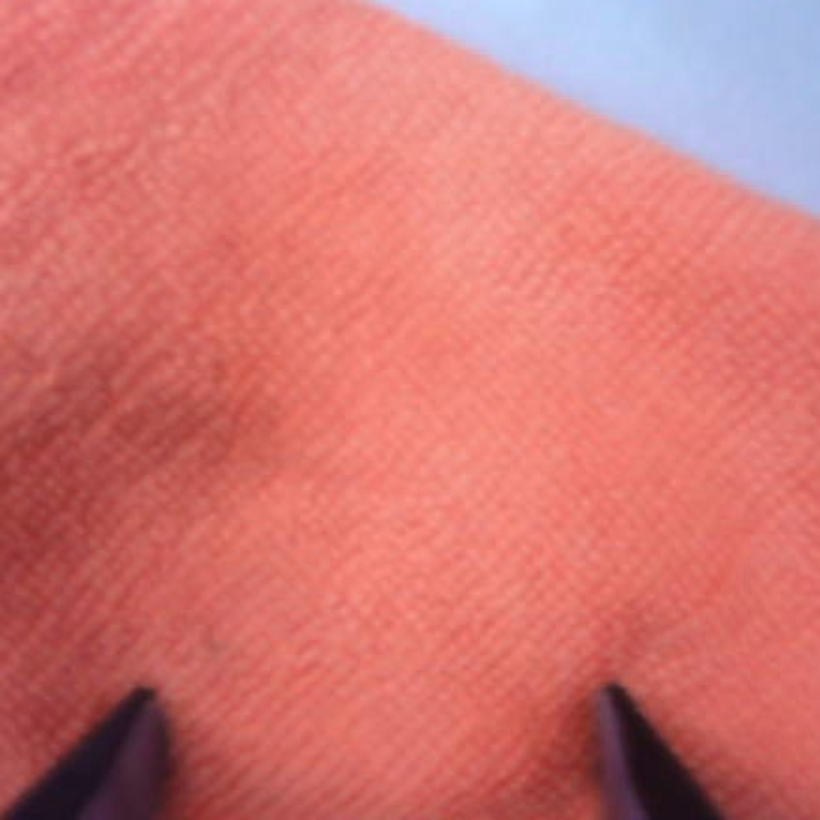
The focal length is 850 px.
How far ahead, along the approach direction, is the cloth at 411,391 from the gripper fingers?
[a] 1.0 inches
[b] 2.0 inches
a

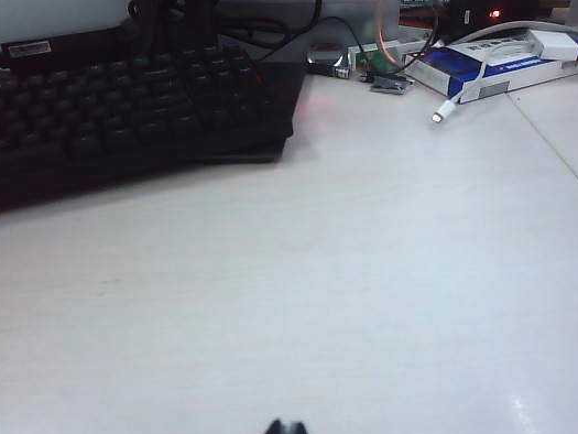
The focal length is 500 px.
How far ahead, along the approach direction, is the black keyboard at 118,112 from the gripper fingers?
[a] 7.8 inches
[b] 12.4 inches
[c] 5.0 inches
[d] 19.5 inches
b

